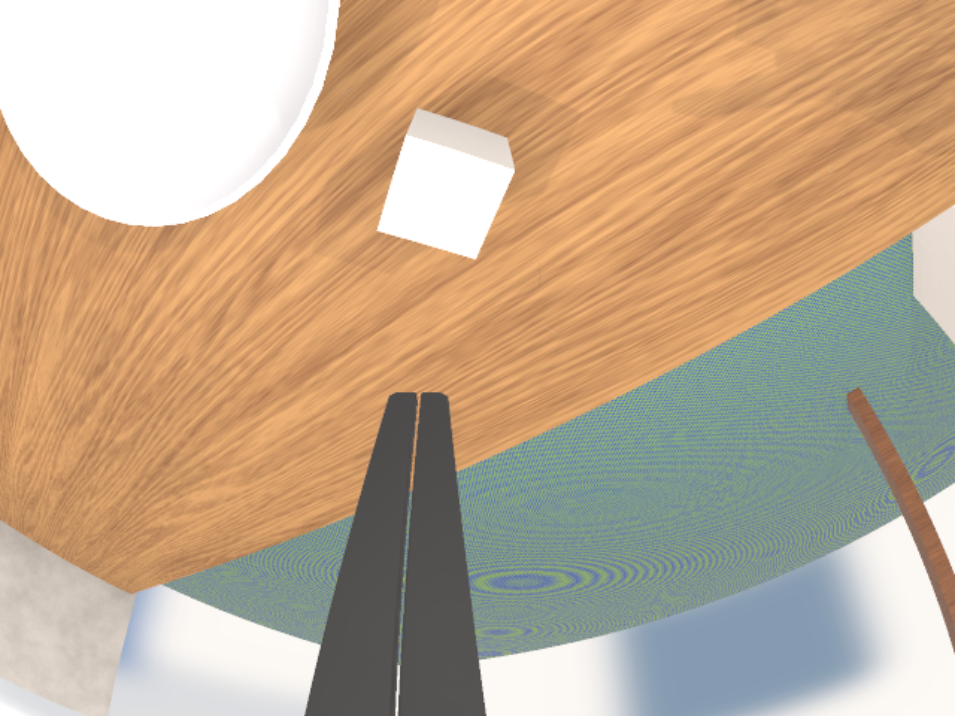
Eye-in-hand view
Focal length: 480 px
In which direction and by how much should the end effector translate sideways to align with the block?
0.004m to the right.
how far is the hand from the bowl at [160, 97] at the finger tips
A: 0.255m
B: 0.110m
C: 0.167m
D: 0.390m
C
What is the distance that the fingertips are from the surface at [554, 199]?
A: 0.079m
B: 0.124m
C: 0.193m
B
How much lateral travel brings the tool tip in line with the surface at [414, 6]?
0.008m to the left.
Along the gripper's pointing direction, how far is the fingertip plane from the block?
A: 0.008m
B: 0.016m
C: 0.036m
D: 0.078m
D
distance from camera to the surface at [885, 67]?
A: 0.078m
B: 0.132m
B
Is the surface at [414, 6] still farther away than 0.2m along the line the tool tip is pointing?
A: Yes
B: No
B
